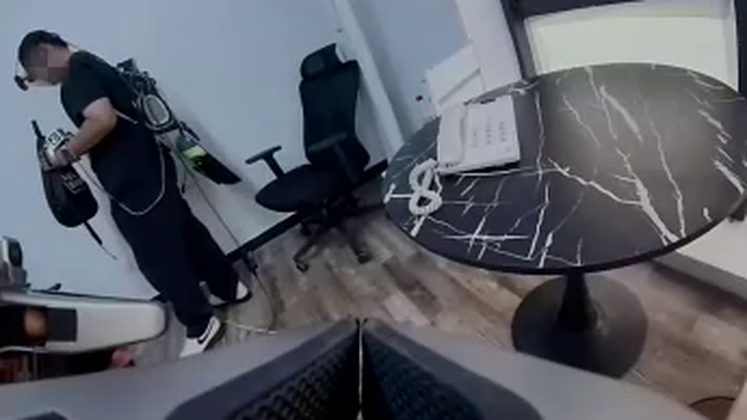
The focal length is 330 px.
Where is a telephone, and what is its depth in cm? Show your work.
Location: (477, 137)
Edges: (438, 141), (515, 128)
Size in the image = sqrt((515 - 438)^2 + (141 - 128)^2) = 78 px
Real size ≈ 16.0 cm
Distance = focal length * real size / size in the image = 330 * 16.0 / 78 = 67.7 cm
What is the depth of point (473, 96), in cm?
119.2
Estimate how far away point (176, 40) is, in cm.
169.9
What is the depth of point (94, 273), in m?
1.730
